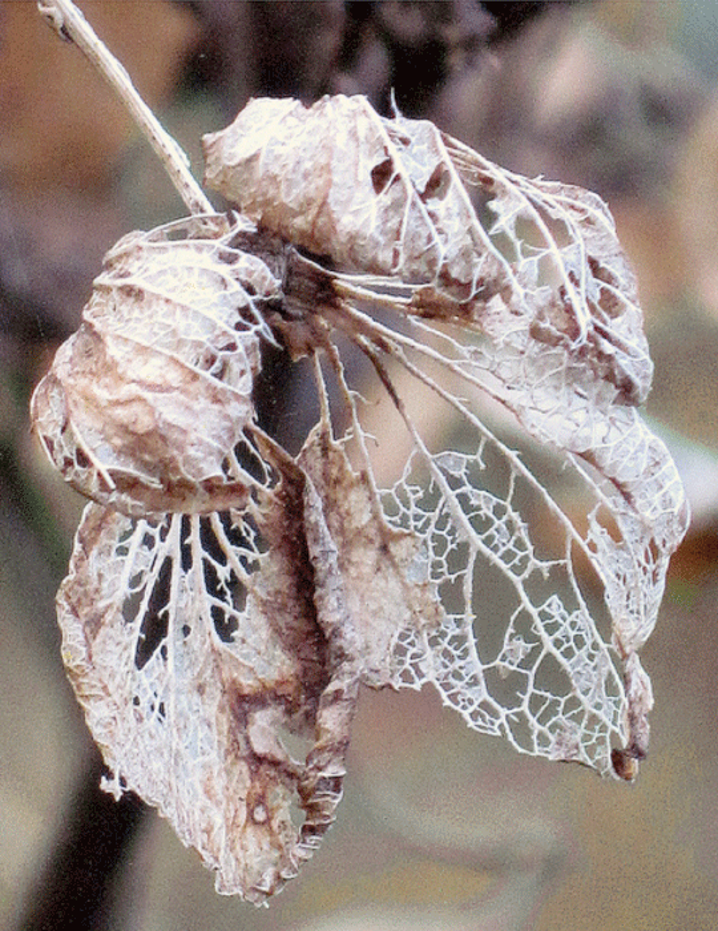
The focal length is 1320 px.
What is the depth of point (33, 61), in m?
0.178
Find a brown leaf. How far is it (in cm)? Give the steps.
Position in the image: (160, 371)
Edge pixels: (117, 507), (210, 220)
Span in the image = √((210 - 117)² + (507 - 220)²) = 302 px
Actual span ≈ 2.9 cm
Distance = focal length × actual span / span in the image = 1320 × 2.9 / 302 = 12.7 cm
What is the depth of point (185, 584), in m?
0.166
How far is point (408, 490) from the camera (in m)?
0.174
